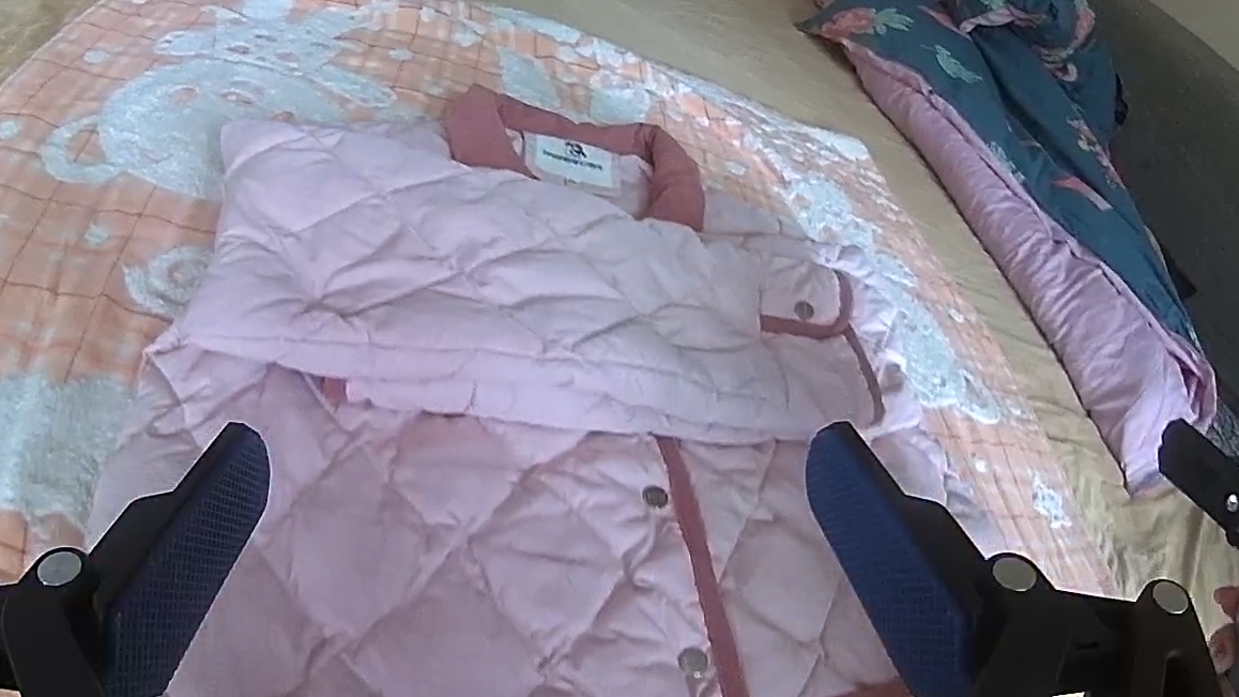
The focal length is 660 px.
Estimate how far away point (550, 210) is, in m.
0.419
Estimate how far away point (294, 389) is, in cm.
31.6
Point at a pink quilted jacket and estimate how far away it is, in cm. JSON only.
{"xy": [535, 668], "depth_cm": 24.5}
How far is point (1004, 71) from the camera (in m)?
1.089
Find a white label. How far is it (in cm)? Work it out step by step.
Location: (571, 161)
Edges: (532, 151), (615, 172)
Size in the image = √((615 - 532)² + (172 - 151)²) = 86 px
Real size ≈ 7.6 cm
Distance = focal length · real size / size in the image = 660 · 7.6 / 86 = 58.3 cm
